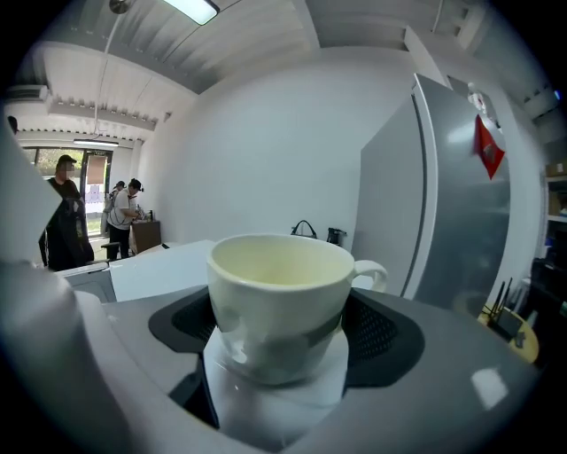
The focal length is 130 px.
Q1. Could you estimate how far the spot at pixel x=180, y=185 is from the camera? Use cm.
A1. 152.6 cm

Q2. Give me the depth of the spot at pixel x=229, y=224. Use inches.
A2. 47.4 in

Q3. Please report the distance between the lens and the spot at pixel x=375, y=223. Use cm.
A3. 46.7 cm

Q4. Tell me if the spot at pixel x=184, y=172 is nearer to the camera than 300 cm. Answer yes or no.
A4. yes

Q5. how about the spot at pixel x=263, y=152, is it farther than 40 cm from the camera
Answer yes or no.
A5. yes

